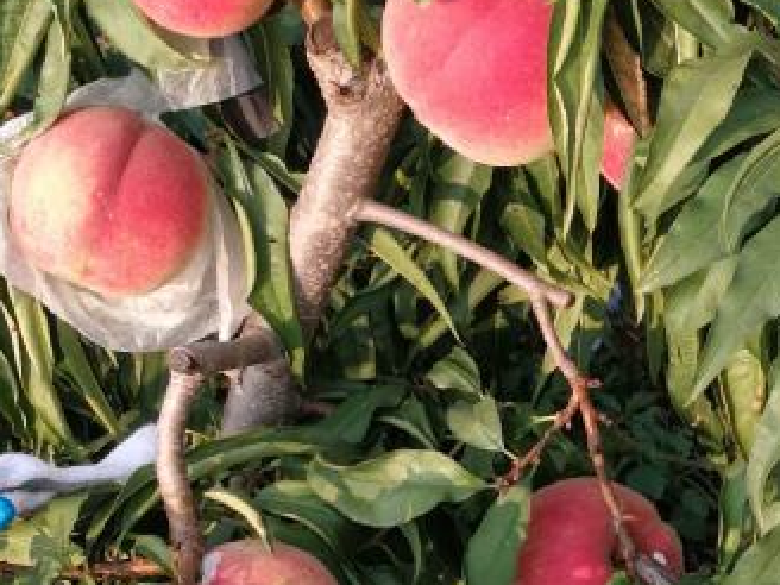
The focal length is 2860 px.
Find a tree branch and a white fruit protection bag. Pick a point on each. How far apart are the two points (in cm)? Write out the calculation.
Tree branch: pixel (322, 210), depth ≈ 123.0 cm
White fruit protection bag: pixel (148, 307), depth ≈ 122.0 cm
Offset in the image plane ≈ 8.4 cm
Depth offset = 123.0 - 122.0 = 1.0 cm
Distance = √(offset in the image plane² + depth offset²) = √(8.4² + 1.0²) = 8.5 cm
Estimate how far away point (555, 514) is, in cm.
123.3
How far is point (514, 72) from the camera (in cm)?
110.3
